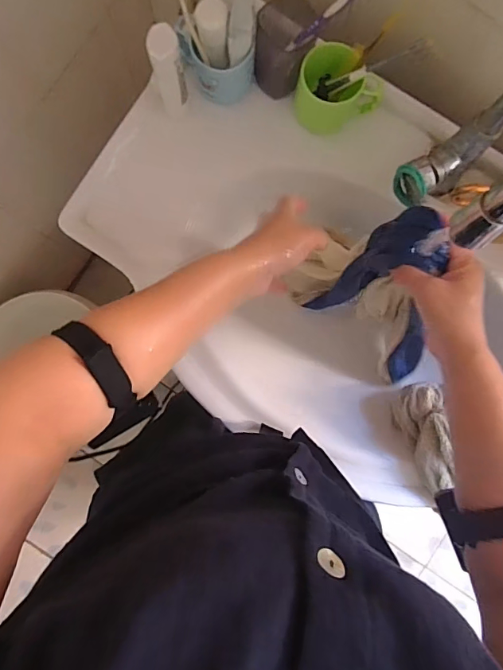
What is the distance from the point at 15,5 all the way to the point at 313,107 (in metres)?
0.459

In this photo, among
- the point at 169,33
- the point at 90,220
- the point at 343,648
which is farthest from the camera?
the point at 90,220

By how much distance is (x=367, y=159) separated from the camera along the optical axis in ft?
2.097

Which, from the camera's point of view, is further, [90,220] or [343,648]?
[90,220]

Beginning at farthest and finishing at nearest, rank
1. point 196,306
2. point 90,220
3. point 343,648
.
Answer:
point 90,220
point 196,306
point 343,648

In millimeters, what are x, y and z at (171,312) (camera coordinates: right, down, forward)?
(-62, -18, 348)

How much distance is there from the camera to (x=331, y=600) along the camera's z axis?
197 mm

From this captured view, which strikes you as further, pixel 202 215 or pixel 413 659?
pixel 202 215

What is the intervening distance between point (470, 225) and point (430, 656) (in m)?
0.252

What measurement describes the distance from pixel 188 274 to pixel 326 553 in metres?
0.224

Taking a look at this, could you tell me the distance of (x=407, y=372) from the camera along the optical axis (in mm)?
675

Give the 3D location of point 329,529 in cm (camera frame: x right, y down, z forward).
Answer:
(4.3, 10.6, 24.4)

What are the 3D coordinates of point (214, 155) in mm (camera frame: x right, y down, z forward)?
(-52, -252, 627)

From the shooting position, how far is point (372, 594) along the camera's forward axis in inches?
8.09

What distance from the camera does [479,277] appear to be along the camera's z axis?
42.5 centimetres

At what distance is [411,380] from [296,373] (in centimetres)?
17.3

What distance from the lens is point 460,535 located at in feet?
1.352

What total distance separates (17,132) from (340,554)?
86.7cm

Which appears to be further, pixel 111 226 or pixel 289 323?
pixel 289 323

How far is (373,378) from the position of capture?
704 millimetres

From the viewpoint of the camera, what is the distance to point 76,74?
828 mm

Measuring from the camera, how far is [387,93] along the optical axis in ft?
1.957

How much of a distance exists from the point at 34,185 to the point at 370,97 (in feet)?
2.232
